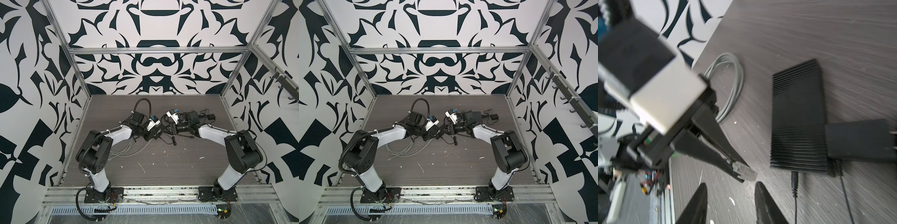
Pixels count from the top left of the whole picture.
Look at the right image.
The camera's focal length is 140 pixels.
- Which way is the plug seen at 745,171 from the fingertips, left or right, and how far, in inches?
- Right: 0.6 in
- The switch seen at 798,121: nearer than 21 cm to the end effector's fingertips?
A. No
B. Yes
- B. Yes
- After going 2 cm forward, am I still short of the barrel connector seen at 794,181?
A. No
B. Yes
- B. Yes
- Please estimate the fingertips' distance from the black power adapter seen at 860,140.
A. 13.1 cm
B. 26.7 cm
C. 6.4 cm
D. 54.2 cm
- A. 13.1 cm
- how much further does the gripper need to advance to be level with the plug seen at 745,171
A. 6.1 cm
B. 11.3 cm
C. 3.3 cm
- C. 3.3 cm
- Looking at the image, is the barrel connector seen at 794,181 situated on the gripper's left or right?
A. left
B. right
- B. right
